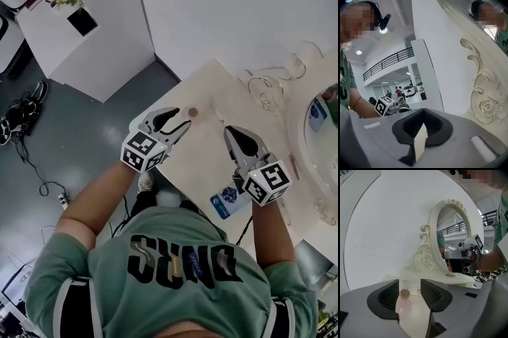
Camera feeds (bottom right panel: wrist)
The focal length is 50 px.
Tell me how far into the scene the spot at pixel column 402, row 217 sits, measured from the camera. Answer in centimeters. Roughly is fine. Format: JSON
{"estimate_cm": 31}
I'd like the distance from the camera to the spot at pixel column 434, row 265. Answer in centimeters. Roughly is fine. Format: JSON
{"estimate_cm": 39}
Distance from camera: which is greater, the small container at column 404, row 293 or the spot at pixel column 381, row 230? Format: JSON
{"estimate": "spot at pixel column 381, row 230"}
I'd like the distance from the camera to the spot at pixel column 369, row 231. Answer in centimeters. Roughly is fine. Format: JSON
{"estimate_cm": 24}
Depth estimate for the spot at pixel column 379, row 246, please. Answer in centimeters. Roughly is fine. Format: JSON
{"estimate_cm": 28}
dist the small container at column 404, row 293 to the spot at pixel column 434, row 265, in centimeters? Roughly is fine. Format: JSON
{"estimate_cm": 28}
